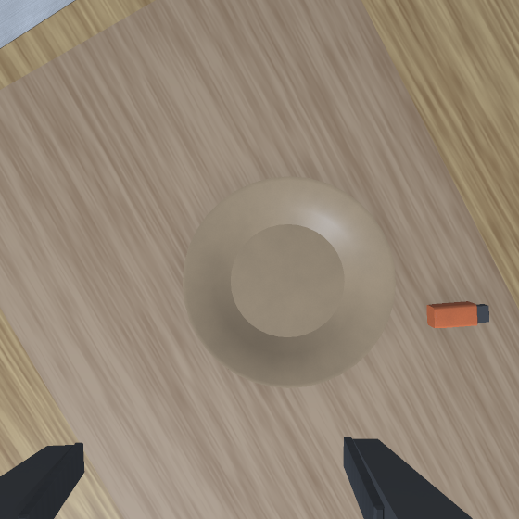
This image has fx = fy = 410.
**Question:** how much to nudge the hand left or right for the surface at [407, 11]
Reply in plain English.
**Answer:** 13.7cm right, roughly.

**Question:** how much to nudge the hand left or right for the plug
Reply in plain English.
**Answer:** 17.6cm right, roughly.

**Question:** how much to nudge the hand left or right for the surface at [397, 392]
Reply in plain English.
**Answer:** 13.5cm right, roughly.

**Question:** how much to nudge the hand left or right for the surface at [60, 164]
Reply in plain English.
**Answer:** 14.6cm left, roughly.

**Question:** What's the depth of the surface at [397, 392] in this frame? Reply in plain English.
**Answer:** It's 35.1cm away.

